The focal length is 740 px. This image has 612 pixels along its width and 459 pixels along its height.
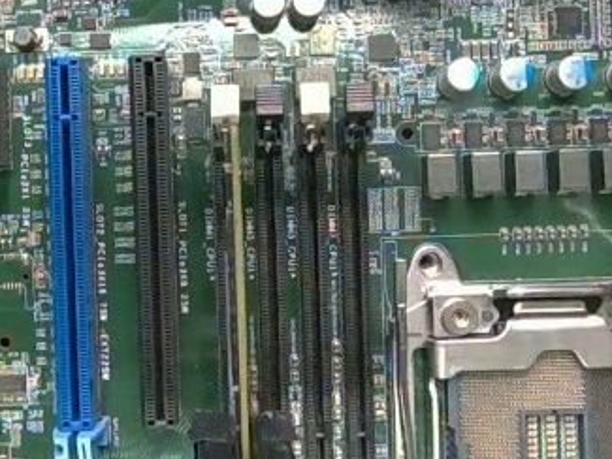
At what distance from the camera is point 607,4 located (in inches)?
7.66

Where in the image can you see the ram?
(240, 275)

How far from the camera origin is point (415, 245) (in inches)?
7.49

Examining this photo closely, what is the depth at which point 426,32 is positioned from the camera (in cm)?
19.0

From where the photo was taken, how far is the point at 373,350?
0.620ft

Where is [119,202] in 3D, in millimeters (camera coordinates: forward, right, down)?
(182, -47, -7)

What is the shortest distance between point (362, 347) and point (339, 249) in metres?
0.03

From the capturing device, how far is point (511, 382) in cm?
19.1

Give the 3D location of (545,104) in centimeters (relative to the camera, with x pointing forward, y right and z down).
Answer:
(19.3, 5.9, -3.1)

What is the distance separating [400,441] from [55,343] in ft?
0.29

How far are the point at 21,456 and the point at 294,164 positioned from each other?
10.1cm

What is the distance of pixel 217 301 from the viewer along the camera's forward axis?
0.18 meters

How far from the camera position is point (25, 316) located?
181mm

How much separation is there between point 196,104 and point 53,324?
0.218ft

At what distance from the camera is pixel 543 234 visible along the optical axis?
0.19 metres

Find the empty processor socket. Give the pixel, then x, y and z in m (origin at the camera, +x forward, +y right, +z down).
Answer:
(554,424), at (0.194, 0.060, 0.048)
